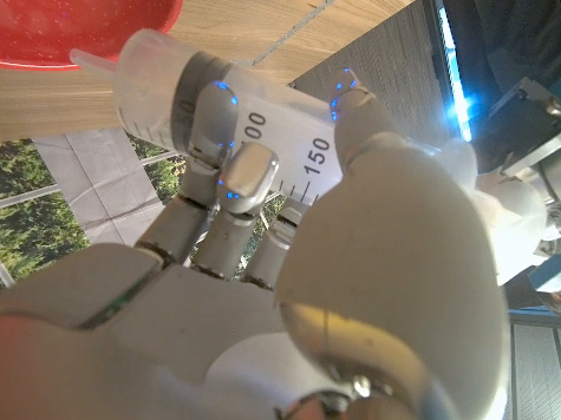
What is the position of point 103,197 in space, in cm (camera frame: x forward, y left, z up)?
(54.4, 34.5, 2.1)

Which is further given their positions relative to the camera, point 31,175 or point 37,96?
point 31,175

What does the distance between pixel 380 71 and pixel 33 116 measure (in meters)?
1.720

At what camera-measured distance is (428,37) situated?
1583 millimetres

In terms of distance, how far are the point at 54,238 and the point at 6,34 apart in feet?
1.227

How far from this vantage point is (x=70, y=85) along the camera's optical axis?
378 mm

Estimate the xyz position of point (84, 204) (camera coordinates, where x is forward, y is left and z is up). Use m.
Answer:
(0.521, 0.365, 0.008)

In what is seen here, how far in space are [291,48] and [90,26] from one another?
359 millimetres

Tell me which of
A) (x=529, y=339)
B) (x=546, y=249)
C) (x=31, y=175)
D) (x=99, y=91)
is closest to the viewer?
(x=546, y=249)

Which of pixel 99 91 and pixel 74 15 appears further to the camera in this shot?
pixel 99 91

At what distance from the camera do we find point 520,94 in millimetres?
127

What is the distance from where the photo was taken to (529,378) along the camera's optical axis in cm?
126.1

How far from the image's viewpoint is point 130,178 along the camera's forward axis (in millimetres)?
583

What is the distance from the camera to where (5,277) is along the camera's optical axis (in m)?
0.440

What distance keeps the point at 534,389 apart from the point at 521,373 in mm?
76

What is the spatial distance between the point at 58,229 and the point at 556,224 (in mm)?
647

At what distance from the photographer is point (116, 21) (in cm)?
24.1

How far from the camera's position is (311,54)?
0.584 meters

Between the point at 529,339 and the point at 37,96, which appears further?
the point at 529,339

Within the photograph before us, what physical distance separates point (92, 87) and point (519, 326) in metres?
2.126

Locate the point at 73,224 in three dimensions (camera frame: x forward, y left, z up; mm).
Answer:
(506, 373, -26)

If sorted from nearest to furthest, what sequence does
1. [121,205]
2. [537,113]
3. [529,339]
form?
[537,113] → [121,205] → [529,339]

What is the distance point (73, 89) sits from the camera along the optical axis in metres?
0.389
